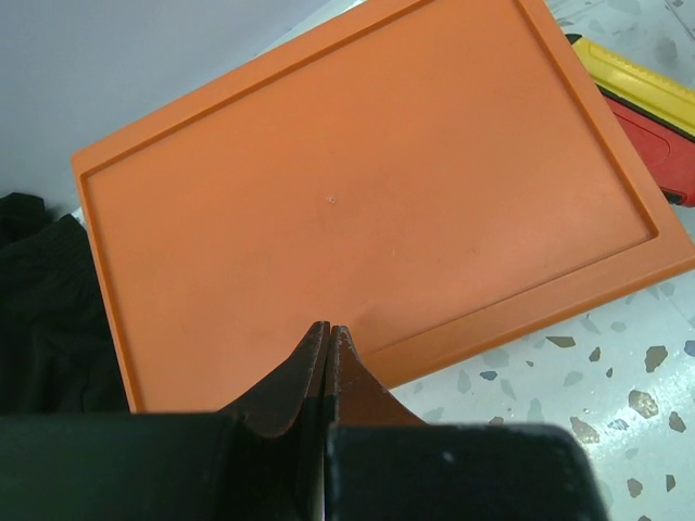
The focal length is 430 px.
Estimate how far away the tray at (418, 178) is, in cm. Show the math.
Physical size ≈ 22.7 cm
Opposite edges: (106, 304), (605, 105)
Size in pixels = √((605 − 106)² + (304 − 105)²) = 537 px
Distance = focal length × physical size ÷ size in pixels = 430 × 22.7 ÷ 537 = 18.2 cm
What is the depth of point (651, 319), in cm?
27.7
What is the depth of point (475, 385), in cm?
29.3
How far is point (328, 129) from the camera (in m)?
0.187
